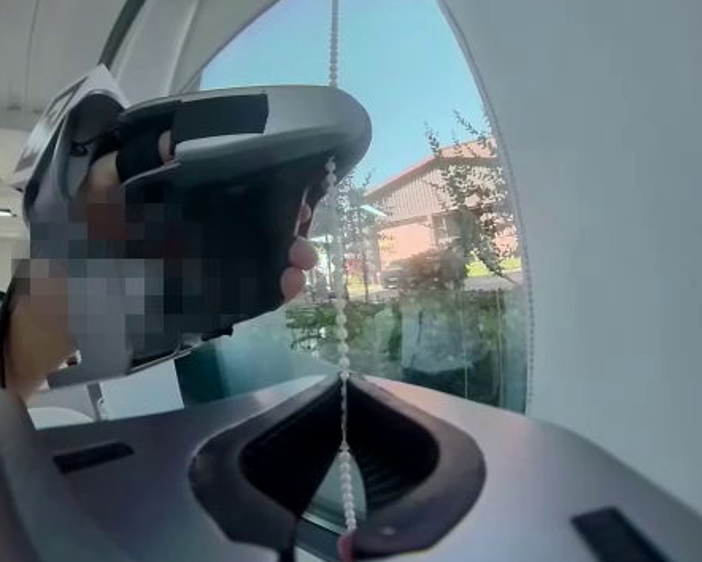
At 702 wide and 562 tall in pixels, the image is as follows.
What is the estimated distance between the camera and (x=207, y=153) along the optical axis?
7.7 centimetres

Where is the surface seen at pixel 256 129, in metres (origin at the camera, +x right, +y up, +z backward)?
(-0.039, 0.062, -0.083)

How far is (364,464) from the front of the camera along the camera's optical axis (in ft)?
0.240

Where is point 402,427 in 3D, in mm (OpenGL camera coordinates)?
(14, -41, -61)

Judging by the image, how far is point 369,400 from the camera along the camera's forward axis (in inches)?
2.90

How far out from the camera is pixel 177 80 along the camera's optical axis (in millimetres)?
447

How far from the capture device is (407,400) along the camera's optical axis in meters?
0.069

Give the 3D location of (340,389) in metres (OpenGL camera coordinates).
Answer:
(-0.004, -0.040, -0.084)

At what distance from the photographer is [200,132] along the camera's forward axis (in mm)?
76

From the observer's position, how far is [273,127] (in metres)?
0.085

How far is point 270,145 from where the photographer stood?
0.282ft

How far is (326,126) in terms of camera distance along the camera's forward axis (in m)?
0.093
